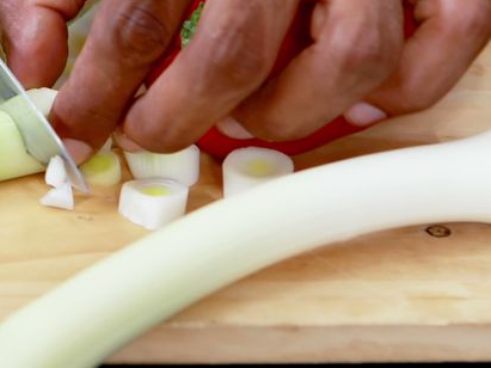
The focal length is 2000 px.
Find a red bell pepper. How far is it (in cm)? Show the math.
Pixel: (283, 59)
Edges: (177, 36), (350, 134)
Span in the image = √((350 - 177)² + (134 - 36)²) = 199 px
True span ≈ 6.6 cm
Depth = focal length · true span / span in the image = 2000 · 6.6 / 199 = 66.3 cm
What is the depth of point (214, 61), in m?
0.617
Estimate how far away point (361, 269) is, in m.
0.620
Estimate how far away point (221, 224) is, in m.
0.604
